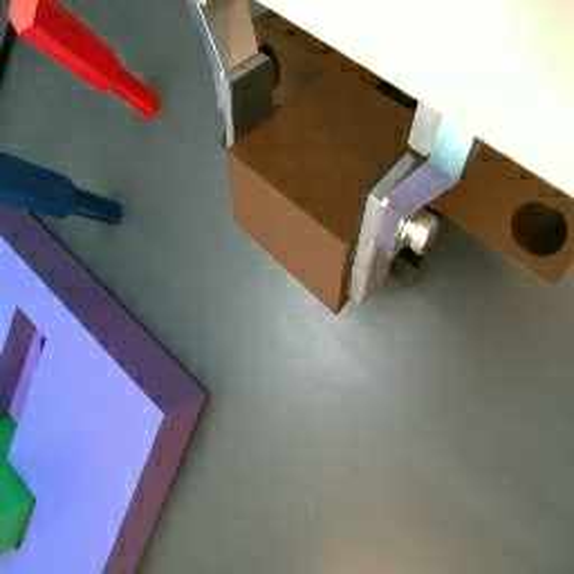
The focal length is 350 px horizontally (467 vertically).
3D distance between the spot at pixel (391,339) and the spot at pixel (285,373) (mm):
71
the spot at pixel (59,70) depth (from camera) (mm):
311
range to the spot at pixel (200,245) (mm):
261
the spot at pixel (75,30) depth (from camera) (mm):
201
